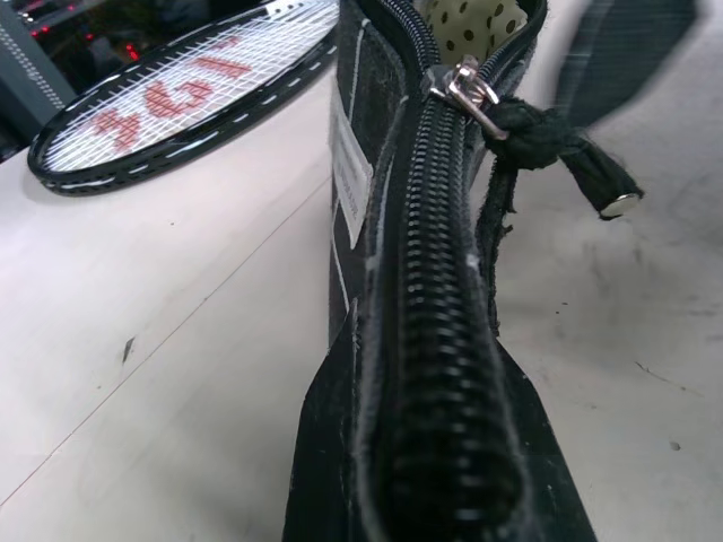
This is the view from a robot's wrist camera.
Q1. In this picture, how far from the camera is the slider at (465, 86)? Measure in millimetres.
A1. 72

Q2. Work out which of point (481, 131) and point (114, 324) is closer to the camera.
A2. point (481, 131)

Q3. From the camera, how far is point (290, 112)? Measure in millimetres.
A3. 340

Q4. What is the depth separation between point (421, 256) and point (584, 176), the farther of the two? Measure in millimetres.
A4. 23

Q5. Using depth, how far is the slider at (465, 86) from point (214, 422)? Measure in millimetres.
A5. 147

Q6. Compute the norm of the vector from point (481, 131) to point (114, 324). Measure in millimetres.
A6. 215

Q7. Between point (421, 256) and point (112, 363), what's the distance? Measure in millimetres.
A7. 196

Q8. Find the depth of point (214, 422). Measure in millimetres.
A8. 166

